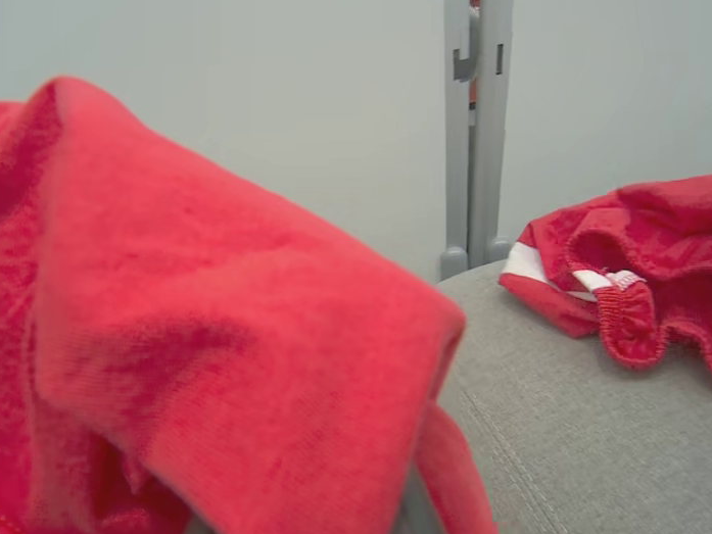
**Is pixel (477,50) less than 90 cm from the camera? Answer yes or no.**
yes

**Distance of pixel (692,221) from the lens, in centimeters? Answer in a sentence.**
Pixel (692,221) appears at a camera distance of 34.4 cm.

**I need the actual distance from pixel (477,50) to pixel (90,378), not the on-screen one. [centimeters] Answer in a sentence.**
The direct distance between pixel (477,50) and pixel (90,378) works out to 68.0 cm.

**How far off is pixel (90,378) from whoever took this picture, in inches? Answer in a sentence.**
The range from the camera to pixel (90,378) is 2.7 in.

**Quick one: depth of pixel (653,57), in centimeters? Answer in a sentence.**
Looking through the camera, pixel (653,57) is about 69.8 cm away.

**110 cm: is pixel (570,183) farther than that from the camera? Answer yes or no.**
no

